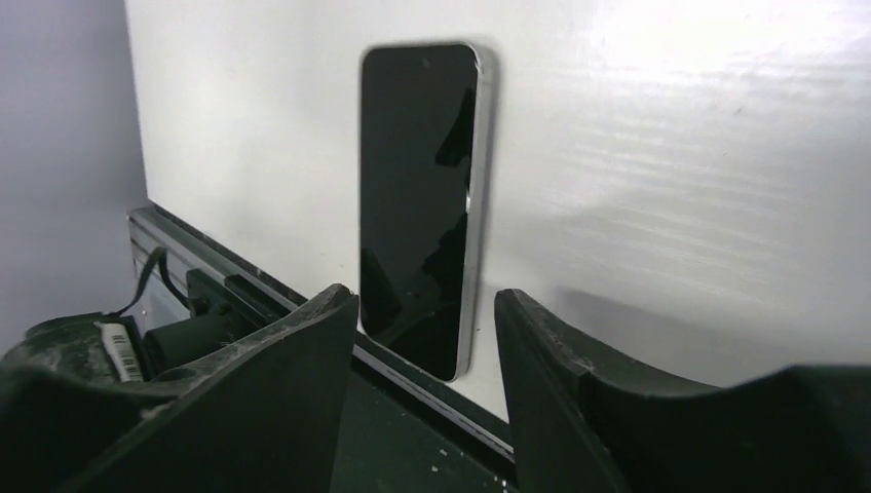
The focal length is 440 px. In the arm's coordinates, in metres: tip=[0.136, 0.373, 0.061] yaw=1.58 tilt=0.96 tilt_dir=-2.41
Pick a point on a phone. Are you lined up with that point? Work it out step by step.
Phone: at (424, 81)
Going straight down, the gripper lands at: (500, 273)
Gap right in the image ~ -0.034 m
Gap up in the image ~ 0.077 m
Image right, in the arm's axes = (cos(yaw), sin(yaw)) = (cos(1.58), sin(1.58)) = (-0.009, 1.000)
Image up, in the arm's axes = (-sin(yaw), cos(yaw)) = (-1.000, -0.009)
Move = gap right * image right + gap up * image up = -0.034 * (-0.009, 1.000) + 0.077 * (-1.000, -0.009) = (-0.077, -0.035) m
Target = tip + move = (0.136, 0.373) + (-0.077, -0.035) = (0.059, 0.338) m
Distance to move = sqrt((-0.077)**2 + (-0.035)**2) = 0.085 m
Lined up (within 0.02 m)? 0.085 >= 0.02, so no
